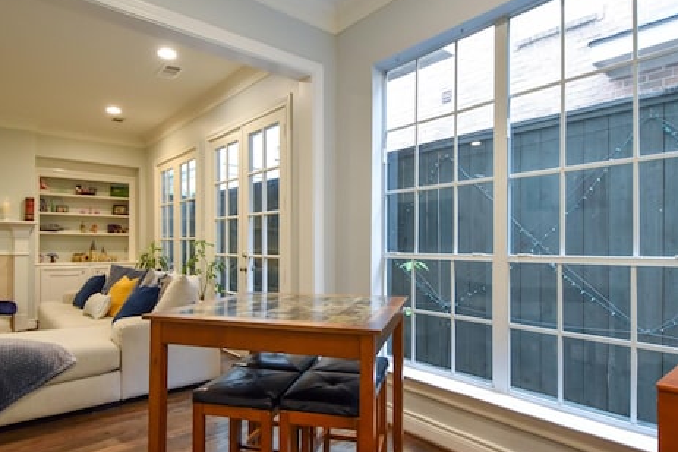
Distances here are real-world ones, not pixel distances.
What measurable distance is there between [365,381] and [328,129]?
2.11 metres

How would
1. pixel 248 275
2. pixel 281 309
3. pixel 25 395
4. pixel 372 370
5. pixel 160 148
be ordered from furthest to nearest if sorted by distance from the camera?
pixel 160 148 > pixel 248 275 > pixel 25 395 > pixel 281 309 > pixel 372 370

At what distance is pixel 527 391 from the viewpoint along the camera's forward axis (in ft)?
7.01

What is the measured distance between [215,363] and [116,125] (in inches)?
155

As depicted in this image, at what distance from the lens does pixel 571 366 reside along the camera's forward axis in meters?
1.99

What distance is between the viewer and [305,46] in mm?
2911

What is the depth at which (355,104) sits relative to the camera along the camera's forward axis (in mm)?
2932

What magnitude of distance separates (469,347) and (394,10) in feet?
6.75

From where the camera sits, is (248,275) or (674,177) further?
(248,275)

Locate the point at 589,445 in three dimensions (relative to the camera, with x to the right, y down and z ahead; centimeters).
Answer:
(103, 91, 175)

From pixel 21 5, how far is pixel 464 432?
12.4 feet

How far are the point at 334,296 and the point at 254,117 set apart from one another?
2.34m

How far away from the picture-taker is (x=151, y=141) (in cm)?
622

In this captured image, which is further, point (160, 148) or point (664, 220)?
point (160, 148)

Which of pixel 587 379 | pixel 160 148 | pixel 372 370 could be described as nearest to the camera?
pixel 372 370

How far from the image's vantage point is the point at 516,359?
218cm

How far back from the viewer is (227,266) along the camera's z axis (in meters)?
4.27

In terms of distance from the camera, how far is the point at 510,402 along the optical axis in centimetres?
204

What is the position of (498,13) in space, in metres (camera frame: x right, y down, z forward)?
(0.80, -1.06, 2.21)

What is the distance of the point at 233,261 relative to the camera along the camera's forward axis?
13.7 ft

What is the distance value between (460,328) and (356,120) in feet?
4.94

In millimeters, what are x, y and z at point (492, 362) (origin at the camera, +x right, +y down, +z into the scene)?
(805, 722, 2237)
